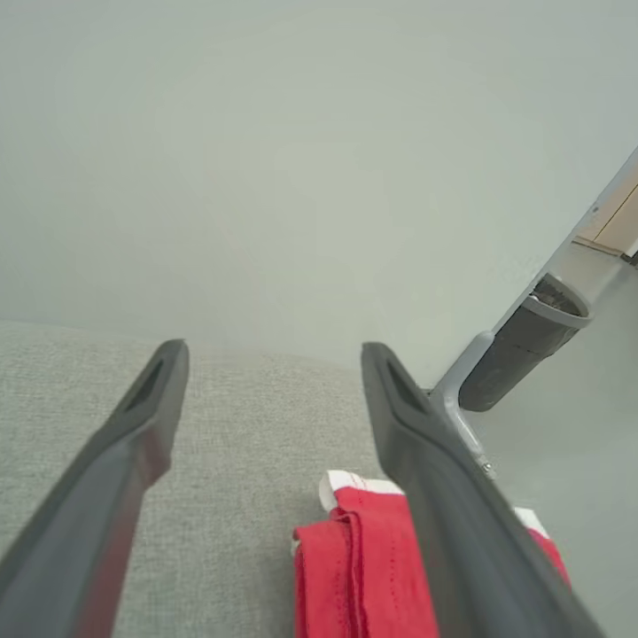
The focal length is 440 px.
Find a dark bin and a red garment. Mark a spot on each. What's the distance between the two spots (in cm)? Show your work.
Dark bin: pixel (522, 354), depth ≈ 91.2 cm
Red garment: pixel (353, 567), depth ≈ 16.2 cm
Difference in the image plane ≈ 52.1 cm
Depth difference = 91.2 - 16.2 = 75.0 cm
Total distance = √(difference in the image plane² + depth difference²) = √(52.1² + 75.0²) = 91.3 cm
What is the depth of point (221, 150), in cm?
47.8
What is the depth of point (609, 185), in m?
0.62
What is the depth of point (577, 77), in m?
0.51
